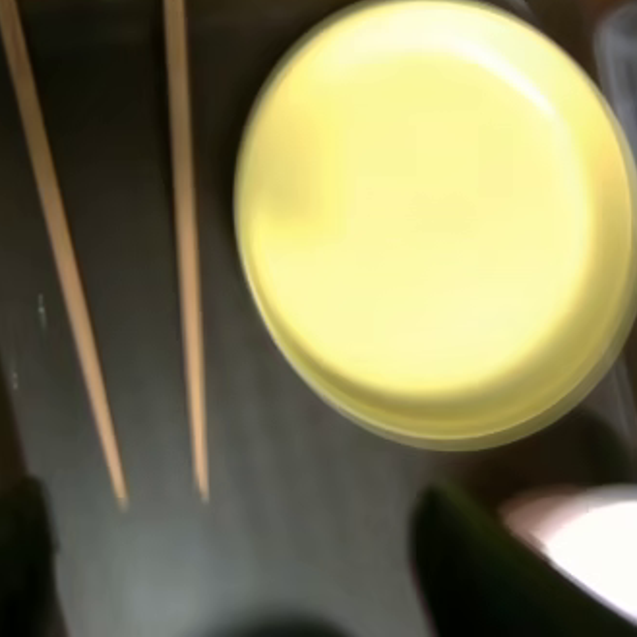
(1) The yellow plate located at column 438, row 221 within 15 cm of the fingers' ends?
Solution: No
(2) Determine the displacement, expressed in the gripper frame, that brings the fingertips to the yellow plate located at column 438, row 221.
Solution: Right by 9.1 cm, down by 2.4 cm and forward by 19.5 cm
